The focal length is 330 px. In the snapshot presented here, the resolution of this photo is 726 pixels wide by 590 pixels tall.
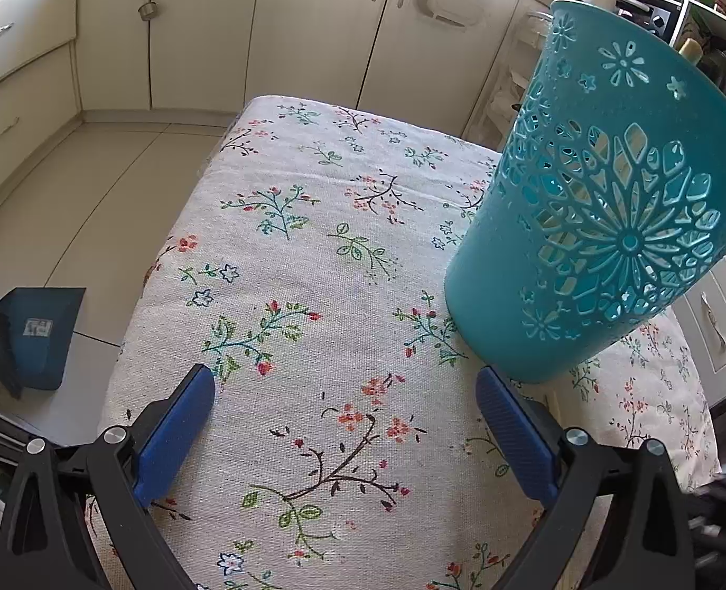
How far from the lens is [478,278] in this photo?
0.143 m

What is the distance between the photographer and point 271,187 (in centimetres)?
18.5

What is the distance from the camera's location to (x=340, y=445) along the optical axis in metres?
0.115

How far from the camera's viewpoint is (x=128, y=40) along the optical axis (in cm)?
59.4

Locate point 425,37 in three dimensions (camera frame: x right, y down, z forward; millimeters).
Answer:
(193, -725, 697)

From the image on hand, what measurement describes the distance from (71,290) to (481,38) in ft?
4.076

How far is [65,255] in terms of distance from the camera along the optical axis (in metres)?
0.526

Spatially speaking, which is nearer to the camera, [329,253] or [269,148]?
[329,253]

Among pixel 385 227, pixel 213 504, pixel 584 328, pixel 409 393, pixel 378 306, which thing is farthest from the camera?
pixel 385 227

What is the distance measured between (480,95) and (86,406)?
1.276m

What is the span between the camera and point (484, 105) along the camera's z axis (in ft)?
2.799

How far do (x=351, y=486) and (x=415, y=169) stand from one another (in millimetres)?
225

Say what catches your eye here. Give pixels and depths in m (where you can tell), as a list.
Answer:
- teal holder [605,207]: 0.078 m
- blue dustpan [36,333]
- pale tiled floor [81,207]: 0.609 m
- bench [293,228]: 0.171 m

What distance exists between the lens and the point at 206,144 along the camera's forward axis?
34.39 inches

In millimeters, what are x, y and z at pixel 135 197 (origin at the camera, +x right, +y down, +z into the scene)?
(-603, -252, 681)

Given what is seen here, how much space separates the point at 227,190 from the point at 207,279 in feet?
0.215

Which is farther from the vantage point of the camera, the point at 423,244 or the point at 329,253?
the point at 423,244

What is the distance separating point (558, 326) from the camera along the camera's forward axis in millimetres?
116
